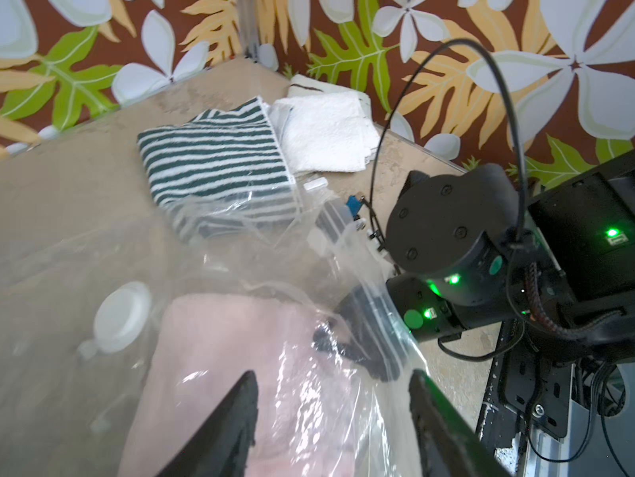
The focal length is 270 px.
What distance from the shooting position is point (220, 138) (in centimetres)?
42.9

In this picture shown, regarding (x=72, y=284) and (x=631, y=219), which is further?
(x=72, y=284)

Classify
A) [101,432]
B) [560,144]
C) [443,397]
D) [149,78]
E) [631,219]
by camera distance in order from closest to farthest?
1. [443,397]
2. [631,219]
3. [101,432]
4. [560,144]
5. [149,78]

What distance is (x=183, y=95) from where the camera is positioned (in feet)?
1.81

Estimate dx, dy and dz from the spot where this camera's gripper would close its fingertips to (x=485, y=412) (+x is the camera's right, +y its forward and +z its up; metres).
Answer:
(0.179, 0.187, -0.131)

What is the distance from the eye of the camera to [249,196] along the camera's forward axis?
395mm

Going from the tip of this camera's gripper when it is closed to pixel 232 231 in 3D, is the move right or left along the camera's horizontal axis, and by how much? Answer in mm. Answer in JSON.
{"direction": "left", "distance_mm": 124}

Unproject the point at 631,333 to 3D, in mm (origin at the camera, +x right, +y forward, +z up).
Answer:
(166, 128, -47)

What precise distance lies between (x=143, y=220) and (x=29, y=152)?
22.9 centimetres

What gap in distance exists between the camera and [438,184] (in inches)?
5.73

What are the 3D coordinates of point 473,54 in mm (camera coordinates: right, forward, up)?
(266, 430, 294)

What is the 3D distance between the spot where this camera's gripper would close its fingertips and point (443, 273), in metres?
0.07

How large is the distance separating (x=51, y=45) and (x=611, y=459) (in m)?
0.89

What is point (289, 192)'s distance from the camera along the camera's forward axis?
0.41 meters

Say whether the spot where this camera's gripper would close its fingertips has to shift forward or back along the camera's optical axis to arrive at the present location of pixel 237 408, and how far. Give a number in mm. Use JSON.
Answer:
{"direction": "back", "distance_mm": 17}

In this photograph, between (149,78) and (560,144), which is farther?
(149,78)

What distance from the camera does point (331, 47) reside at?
58.6cm

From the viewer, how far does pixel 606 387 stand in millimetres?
293

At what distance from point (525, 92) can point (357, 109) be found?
28.0cm

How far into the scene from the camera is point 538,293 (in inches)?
5.32

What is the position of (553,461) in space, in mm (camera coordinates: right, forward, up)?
(243, 257, -213)

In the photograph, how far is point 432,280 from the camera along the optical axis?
0.14 m

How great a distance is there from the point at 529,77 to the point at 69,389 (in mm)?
704

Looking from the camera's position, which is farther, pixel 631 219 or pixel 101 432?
pixel 101 432

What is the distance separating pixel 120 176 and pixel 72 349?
237 mm

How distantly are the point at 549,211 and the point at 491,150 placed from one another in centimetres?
42.9

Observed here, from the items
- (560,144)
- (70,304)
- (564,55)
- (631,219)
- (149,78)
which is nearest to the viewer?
(631,219)
